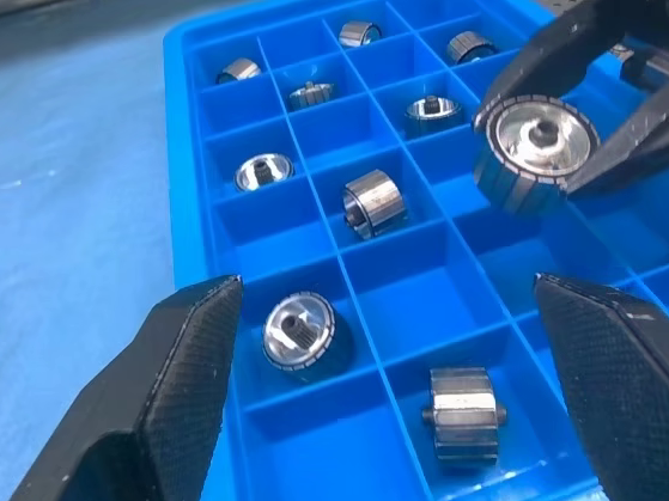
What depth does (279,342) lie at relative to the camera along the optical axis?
0.635 ft

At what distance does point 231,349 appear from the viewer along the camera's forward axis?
0.096m

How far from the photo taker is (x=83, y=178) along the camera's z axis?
34.3 cm

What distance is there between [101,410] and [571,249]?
0.642 ft

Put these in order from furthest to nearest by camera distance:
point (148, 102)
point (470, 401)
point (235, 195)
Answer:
1. point (148, 102)
2. point (235, 195)
3. point (470, 401)

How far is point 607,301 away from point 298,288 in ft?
0.477

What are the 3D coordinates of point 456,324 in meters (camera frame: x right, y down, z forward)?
(0.053, 0.033, 0.202)

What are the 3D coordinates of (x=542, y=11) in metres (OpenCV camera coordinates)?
(0.125, -0.144, 0.275)

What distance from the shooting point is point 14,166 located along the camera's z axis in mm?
371

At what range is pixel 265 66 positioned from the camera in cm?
34.6

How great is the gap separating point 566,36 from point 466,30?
0.574 feet

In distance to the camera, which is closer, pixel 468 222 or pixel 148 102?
pixel 468 222

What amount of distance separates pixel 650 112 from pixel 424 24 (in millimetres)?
263

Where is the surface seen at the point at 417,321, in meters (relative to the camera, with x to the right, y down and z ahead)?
(0.037, 0.032, 0.207)

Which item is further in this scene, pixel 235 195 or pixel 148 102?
pixel 148 102

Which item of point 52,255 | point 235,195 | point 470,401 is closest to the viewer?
point 470,401

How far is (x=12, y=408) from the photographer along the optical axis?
226mm

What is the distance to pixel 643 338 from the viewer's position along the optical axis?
0.224 feet

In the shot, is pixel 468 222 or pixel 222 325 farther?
pixel 468 222

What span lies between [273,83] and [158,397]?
0.278 m

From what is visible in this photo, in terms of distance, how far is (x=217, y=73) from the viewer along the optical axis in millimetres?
339

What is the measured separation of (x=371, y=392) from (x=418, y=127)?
16.1 cm

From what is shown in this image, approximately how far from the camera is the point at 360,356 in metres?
0.199
